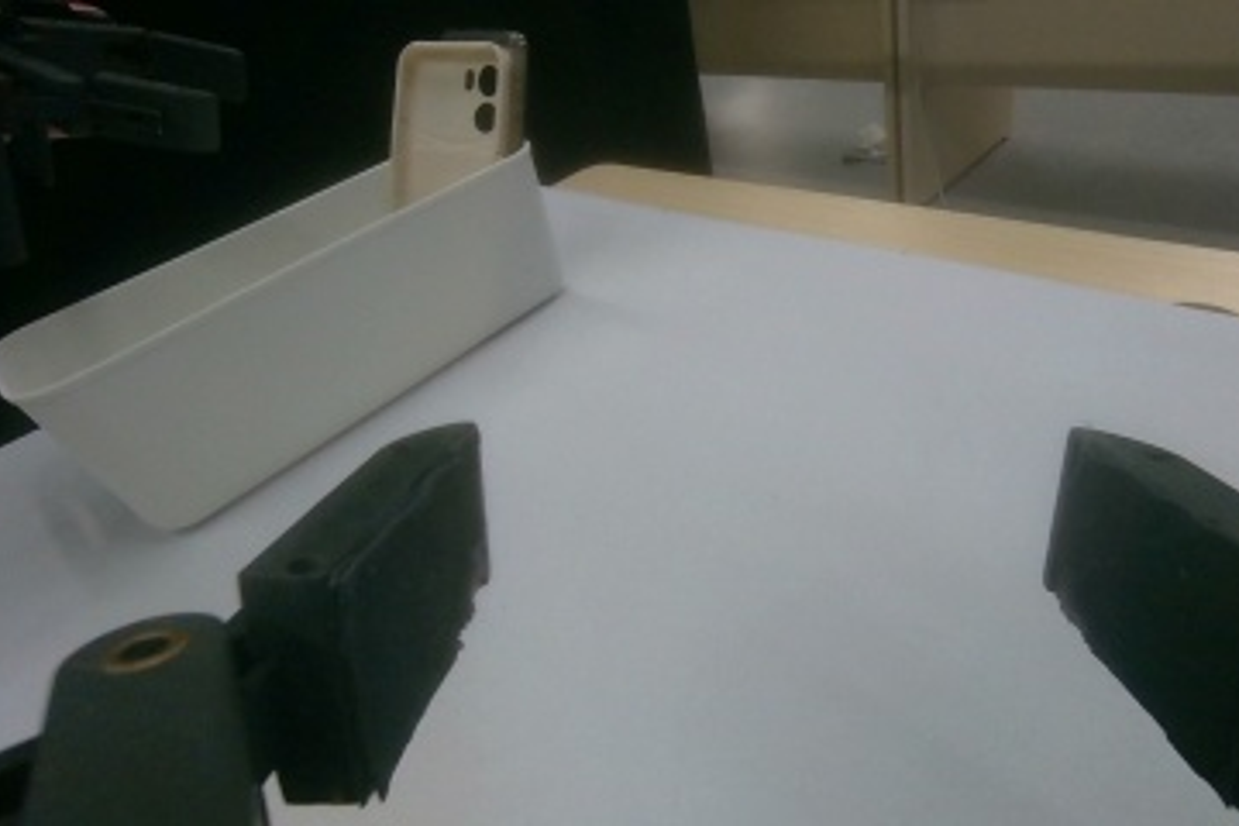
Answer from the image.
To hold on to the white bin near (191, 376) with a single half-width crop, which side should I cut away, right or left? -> right
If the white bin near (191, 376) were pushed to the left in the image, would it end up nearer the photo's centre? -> no
